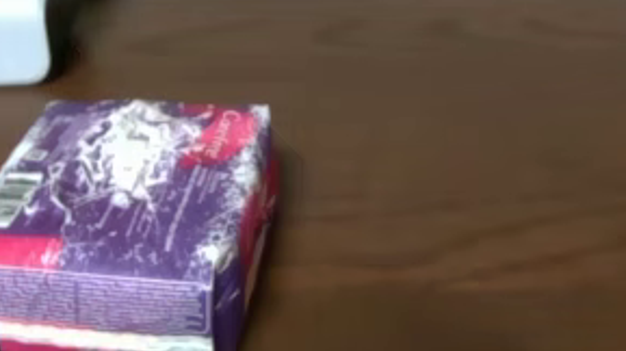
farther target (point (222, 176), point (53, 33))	point (53, 33)
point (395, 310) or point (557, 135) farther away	point (557, 135)
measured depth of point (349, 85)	46 centimeters
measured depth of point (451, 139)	41 centimeters
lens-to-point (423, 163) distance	40 centimeters
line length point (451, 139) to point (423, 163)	3 centimeters
